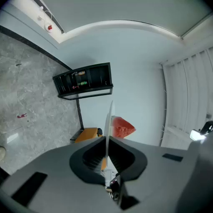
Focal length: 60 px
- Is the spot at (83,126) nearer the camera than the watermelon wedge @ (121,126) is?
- no
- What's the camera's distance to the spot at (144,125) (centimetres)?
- about 162.3 cm
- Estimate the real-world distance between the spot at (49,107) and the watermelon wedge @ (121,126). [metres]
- about 1.289 m
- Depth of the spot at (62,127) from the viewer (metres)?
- about 1.138 m
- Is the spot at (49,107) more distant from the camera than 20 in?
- yes
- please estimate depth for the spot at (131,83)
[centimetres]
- about 153.5 cm
